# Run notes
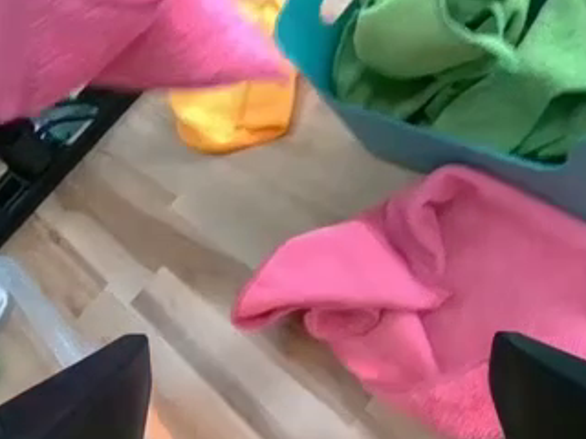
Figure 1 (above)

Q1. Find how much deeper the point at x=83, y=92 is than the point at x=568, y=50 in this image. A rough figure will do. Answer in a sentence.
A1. The depth offset of the point at x=83, y=92 relative to the point at x=568, y=50 is 359 millimetres.

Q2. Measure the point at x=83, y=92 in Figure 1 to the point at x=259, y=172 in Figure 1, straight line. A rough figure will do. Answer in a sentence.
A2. Measured in 3D, the distance from the point at x=83, y=92 in Figure 1 to the point at x=259, y=172 in Figure 1 is 298 millimetres.

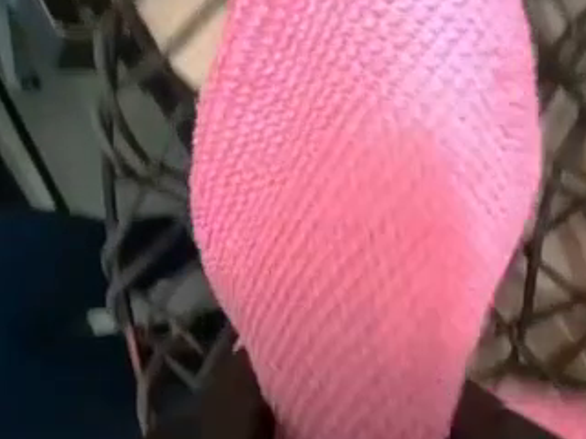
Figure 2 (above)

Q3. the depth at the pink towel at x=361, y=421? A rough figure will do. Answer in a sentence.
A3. The range from the camera to the pink towel at x=361, y=421 is 78 millimetres.

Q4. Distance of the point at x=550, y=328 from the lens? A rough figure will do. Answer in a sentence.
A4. Seen from the camera, the point at x=550, y=328 lies at a depth of 207 millimetres.

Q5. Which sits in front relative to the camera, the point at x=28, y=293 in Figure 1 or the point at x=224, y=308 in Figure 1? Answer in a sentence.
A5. The point at x=28, y=293 in Figure 1 and the point at x=224, y=308 in Figure 1 differ in depth, and the closer of them is the point at x=28, y=293 in Figure 1.

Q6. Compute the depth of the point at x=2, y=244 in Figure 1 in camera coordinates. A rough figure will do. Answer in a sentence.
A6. Looking through the camera, the point at x=2, y=244 in Figure 1 is about 645 millimetres away.

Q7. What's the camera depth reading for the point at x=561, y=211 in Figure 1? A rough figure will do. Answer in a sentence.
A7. From the lens, the point at x=561, y=211 in Figure 1 is about 354 millimetres away.

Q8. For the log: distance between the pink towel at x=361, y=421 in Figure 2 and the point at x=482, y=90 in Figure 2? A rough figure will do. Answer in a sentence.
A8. The segment joining the pink towel at x=361, y=421 in Figure 2 and the point at x=482, y=90 in Figure 2 has a length of 45 millimetres.

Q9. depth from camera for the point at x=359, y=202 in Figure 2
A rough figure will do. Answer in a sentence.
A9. Along the camera's viewing axis, the point at x=359, y=202 in Figure 2 is 76 millimetres out.

